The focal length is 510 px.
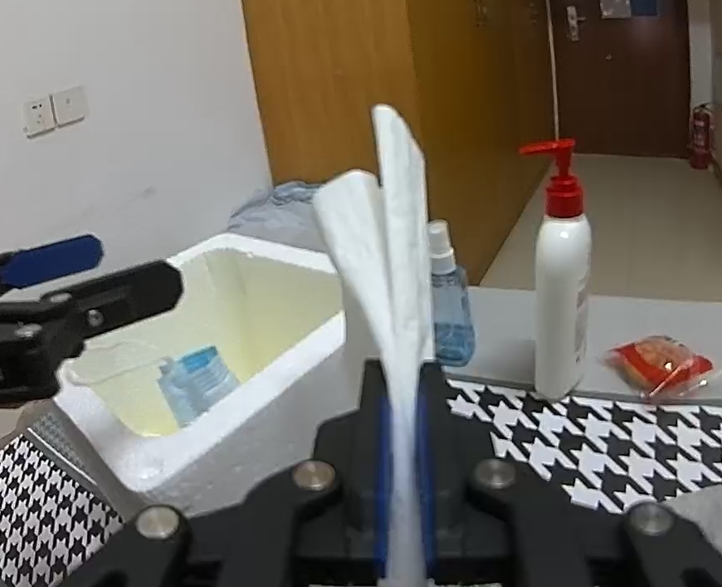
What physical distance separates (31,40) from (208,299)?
3.453ft

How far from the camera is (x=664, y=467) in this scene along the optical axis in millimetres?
295

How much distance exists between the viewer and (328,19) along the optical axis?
4.476 ft

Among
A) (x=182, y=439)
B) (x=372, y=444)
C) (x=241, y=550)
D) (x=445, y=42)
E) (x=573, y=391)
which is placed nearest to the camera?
(x=241, y=550)

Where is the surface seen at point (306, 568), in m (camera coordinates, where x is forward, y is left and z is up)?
(0.072, 0.009, -0.044)

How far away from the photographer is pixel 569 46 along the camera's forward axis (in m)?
3.16

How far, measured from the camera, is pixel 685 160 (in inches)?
122.28

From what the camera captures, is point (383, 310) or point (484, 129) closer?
point (383, 310)

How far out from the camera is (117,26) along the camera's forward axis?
3.617 ft

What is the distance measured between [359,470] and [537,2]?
353.4cm

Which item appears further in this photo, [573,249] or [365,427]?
[573,249]

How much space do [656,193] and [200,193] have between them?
2548 millimetres

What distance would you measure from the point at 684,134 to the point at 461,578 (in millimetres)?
3963

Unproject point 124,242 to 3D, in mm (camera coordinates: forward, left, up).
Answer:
(1268, 643, 126)

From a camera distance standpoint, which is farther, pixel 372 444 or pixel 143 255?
pixel 143 255

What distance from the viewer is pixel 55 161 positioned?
3.424 ft

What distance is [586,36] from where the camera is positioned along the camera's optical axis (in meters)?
3.06

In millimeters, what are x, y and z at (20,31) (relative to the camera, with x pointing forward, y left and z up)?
(872, 816, 576)

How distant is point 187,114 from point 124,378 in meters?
1.27

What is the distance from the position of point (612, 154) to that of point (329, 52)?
2.83 meters

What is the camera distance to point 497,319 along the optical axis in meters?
0.50

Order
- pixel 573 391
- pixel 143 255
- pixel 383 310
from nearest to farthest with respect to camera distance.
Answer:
pixel 383 310, pixel 573 391, pixel 143 255

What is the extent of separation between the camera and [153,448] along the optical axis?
172 mm
